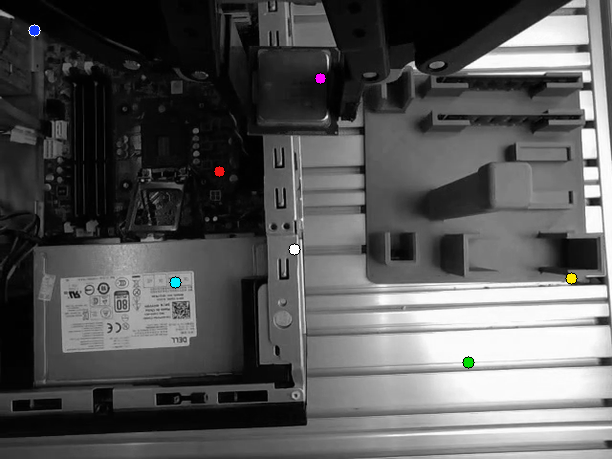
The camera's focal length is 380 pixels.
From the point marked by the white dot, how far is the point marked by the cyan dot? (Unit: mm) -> 73 mm
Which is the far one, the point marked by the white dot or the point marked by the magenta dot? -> the point marked by the white dot
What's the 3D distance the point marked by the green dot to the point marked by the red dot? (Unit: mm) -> 306 mm
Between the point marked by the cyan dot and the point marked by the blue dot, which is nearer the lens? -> the point marked by the cyan dot
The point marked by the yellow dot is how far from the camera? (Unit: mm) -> 362 mm
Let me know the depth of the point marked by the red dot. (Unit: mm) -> 363 mm
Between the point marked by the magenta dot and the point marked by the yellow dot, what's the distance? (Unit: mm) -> 345 mm
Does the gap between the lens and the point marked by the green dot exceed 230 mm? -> yep
